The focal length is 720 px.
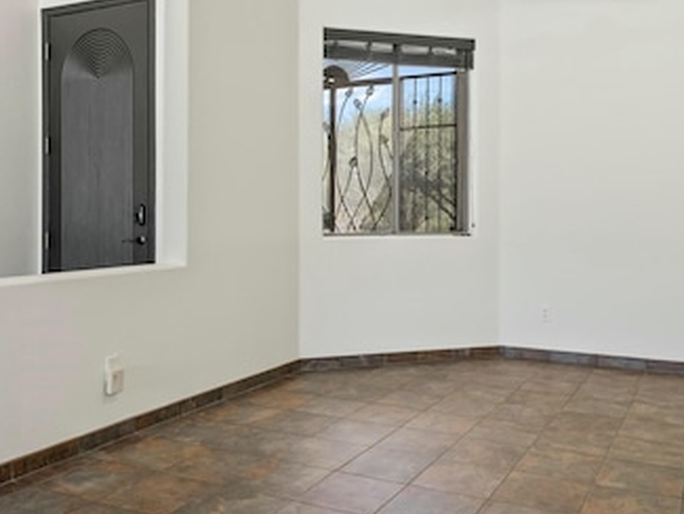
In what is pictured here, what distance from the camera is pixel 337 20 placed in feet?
15.7

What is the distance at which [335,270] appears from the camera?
4915 millimetres

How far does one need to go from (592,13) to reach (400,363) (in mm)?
2811

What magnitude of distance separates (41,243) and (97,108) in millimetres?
1037

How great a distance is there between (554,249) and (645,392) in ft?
3.94

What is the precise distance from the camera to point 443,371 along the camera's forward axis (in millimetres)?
4925

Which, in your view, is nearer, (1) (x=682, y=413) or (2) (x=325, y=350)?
(1) (x=682, y=413)

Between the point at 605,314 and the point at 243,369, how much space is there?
8.34 feet

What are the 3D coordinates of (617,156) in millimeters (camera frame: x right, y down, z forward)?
(1929, -698, 4905)

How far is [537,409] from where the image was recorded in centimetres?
404

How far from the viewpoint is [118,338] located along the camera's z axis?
11.6 feet

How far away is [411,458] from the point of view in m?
3.31

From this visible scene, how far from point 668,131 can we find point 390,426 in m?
2.79

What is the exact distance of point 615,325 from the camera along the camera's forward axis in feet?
16.5

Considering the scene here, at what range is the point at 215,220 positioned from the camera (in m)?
4.09

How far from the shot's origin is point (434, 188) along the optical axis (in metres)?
5.28

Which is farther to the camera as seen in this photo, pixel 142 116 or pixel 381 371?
pixel 381 371

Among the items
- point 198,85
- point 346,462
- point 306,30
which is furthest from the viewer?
point 306,30

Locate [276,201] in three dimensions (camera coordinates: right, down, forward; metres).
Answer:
(-0.40, -0.36, 4.58)

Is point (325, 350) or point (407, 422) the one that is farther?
point (325, 350)

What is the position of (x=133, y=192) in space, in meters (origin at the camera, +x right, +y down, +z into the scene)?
(-1.20, -0.38, 4.27)

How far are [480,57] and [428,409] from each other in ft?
8.45

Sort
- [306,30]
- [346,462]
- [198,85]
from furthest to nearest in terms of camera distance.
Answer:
[306,30] > [198,85] > [346,462]
